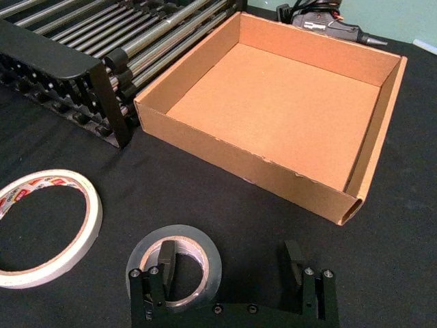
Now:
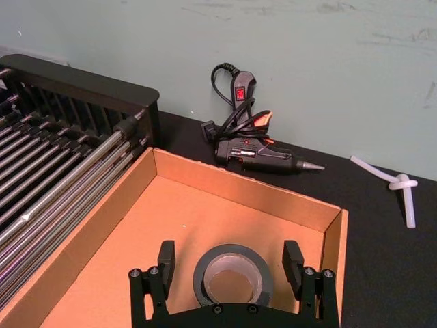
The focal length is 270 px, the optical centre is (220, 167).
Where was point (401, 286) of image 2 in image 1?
out of view
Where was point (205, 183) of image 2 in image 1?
[281, 45]
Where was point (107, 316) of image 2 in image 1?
[210, 115]
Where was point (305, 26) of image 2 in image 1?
out of view
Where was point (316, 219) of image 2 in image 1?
[376, 73]
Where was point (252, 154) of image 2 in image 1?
[323, 27]
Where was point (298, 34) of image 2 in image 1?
out of view
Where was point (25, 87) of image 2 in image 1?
out of view
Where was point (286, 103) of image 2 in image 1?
out of view
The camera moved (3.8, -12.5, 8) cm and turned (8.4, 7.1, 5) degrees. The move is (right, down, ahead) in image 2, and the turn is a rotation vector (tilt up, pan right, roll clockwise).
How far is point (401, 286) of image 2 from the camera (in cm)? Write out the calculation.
Match in image 1: out of view, so can't triangulate
Depth ≈ 22.9 cm
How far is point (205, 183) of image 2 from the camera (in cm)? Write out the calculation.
Match in image 1: (281, 45)
Lens distortion: small
Corrected for the turn = (281, 45) rotated by (-8.4, -7.1, -5) degrees = (236, 89)
Disparity in y = 89 - 183 = -94 px
Pixels from centre = 89 - 167 = -78 px
Depth = (focal length · move down - pixels from centre · move ahead) / disparity = (270 · (-12.5) - (-78) · 8) / (-94) = (-3375 - (-624)) / (-94) = -2751 / (-94) = 29.3 cm
